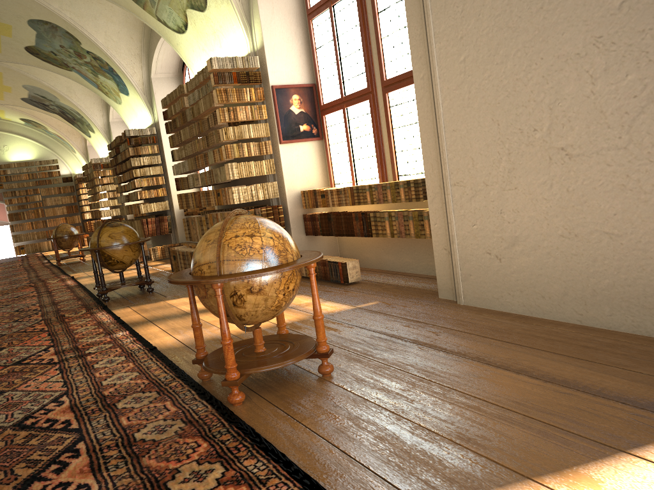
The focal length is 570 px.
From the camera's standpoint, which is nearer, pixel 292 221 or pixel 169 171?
pixel 292 221

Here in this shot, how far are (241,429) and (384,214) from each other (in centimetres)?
473

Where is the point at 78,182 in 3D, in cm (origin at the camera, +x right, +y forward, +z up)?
(-1313, 2988, 392)

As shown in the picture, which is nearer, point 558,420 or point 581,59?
point 558,420

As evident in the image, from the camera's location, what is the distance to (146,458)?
11.5 feet

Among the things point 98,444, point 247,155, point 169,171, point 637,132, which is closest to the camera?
point 98,444

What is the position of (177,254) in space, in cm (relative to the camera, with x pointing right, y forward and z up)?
(-322, 1219, 4)

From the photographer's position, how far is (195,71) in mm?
12497

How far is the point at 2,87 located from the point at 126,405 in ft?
76.5

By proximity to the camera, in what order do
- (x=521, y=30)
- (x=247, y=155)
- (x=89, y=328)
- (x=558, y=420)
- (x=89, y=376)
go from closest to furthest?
(x=558, y=420)
(x=521, y=30)
(x=89, y=376)
(x=89, y=328)
(x=247, y=155)

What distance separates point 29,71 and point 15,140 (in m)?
11.5

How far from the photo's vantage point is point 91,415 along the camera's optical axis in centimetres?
441

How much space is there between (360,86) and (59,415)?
257 inches

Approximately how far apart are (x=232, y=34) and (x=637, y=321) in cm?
845

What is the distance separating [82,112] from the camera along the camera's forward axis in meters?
22.8

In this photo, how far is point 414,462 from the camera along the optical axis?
305 centimetres

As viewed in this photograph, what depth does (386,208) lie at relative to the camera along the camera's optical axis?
9.00m

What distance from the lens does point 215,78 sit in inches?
365

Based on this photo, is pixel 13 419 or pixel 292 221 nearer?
pixel 13 419

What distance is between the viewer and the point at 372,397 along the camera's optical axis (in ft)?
13.3

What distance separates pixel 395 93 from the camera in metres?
8.25

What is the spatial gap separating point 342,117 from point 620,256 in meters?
5.92

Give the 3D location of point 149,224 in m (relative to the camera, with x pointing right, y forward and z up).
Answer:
(-5.18, 16.54, 0.92)
